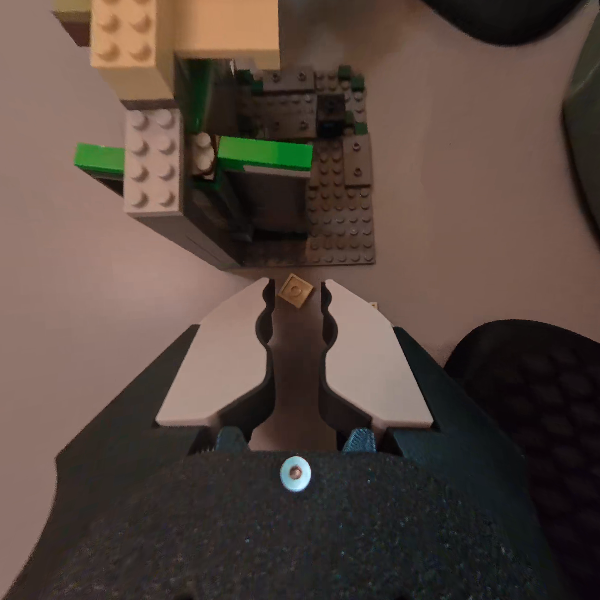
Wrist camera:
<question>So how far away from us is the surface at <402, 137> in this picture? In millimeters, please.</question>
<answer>165 millimeters</answer>
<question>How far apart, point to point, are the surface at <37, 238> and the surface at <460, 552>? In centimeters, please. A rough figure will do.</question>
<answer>24 centimeters</answer>
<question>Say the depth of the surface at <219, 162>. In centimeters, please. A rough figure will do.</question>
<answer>9 centimeters</answer>
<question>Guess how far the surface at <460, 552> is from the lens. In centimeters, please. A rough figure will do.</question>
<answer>4 centimeters</answer>
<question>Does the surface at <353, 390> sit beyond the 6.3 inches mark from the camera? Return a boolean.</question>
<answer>false</answer>
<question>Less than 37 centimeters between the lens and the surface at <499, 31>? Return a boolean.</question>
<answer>true</answer>
